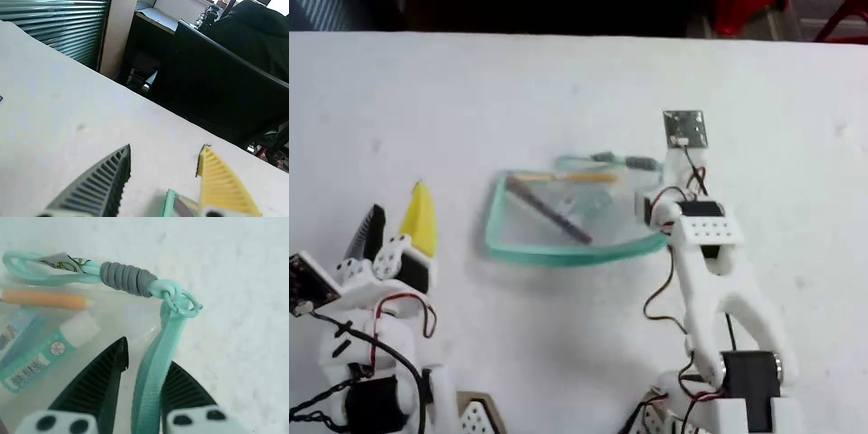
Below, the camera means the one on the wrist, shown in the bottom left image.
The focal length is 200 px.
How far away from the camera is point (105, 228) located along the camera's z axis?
172mm

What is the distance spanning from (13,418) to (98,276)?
5.16 inches

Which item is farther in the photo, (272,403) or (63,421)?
(272,403)

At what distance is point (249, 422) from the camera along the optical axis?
15.4cm

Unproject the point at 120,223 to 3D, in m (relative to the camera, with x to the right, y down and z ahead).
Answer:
(-0.024, -0.086, 0.172)

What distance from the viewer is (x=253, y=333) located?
160 millimetres

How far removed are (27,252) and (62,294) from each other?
5.5cm

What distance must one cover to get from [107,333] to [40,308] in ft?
0.18

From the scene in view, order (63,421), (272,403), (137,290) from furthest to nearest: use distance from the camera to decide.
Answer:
(272,403) > (137,290) > (63,421)

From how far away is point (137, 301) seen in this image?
0.542 ft

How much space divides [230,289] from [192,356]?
0.06 metres

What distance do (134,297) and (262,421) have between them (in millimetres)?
136

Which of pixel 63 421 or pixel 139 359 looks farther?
pixel 139 359

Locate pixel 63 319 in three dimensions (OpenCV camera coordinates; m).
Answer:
(-0.068, -0.005, 0.163)

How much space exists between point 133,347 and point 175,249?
87mm

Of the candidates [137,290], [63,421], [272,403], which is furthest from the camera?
[272,403]

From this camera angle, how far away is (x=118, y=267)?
0.421 feet

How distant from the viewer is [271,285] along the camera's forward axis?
164mm

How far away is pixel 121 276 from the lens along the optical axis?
0.418 feet

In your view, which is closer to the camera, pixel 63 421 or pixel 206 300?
pixel 63 421

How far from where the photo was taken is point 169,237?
17.0 cm

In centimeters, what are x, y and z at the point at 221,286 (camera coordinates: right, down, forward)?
(5.8, -3.2, 16.5)

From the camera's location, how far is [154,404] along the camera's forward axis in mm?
100
